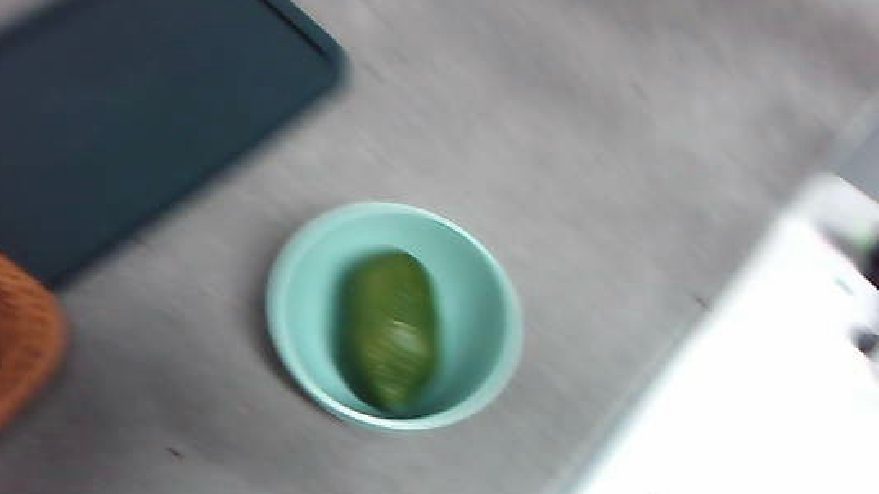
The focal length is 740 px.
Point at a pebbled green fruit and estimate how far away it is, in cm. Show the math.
Pixel: (390, 323)
Edge pixels: (385, 254), (392, 411)
Apparent size = sqrt((392 - 385)^2 + (411 - 254)^2) = 157 px
Actual size: about 8.3 cm
Distance = focal length * actual size / apparent size = 740 * 8.3 / 157 = 39.1 cm
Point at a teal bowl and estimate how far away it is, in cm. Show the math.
Pixel: (480, 323)
Edge pixels: (267, 316), (519, 316)
Apparent size = 519 - 267 = 252 px
Actual size: about 12.6 cm
Distance = focal length * actual size / apparent size = 740 * 12.6 / 252 = 37.0 cm
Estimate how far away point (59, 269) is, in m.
0.404
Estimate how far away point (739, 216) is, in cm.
48.1
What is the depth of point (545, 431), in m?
0.407
